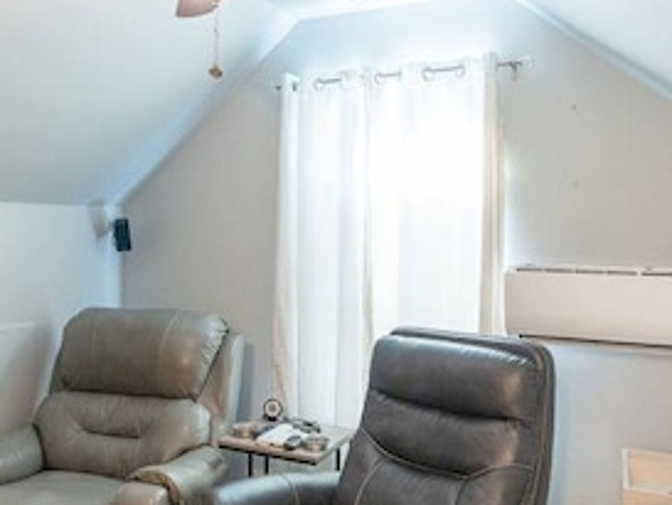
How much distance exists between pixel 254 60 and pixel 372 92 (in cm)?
69

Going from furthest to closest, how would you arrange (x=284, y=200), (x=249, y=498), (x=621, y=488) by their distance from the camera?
(x=284, y=200) → (x=621, y=488) → (x=249, y=498)

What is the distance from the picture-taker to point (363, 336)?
322 centimetres

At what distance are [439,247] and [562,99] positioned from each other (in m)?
0.77

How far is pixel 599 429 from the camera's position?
3.00 meters

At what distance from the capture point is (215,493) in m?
2.18

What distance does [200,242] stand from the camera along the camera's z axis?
3640 millimetres

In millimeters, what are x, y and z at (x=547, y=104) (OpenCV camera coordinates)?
(844, -612, 3044)

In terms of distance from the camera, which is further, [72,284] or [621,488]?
[72,284]

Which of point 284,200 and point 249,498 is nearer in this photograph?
point 249,498

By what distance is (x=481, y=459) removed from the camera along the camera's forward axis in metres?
2.28

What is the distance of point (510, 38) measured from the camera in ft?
10.1

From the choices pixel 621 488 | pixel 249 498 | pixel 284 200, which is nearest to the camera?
pixel 249 498

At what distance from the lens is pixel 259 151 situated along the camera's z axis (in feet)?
11.5

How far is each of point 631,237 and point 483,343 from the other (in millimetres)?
914

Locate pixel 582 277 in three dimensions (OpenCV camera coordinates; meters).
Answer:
(0.89, 0.08, 2.79)

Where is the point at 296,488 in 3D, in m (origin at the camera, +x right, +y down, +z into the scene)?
(-0.15, 0.78, 2.41)

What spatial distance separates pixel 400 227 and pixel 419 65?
2.32ft

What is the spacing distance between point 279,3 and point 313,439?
191 centimetres

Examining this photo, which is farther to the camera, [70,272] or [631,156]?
[70,272]

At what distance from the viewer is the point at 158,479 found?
237cm

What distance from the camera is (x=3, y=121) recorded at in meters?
2.68

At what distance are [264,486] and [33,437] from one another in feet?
3.88
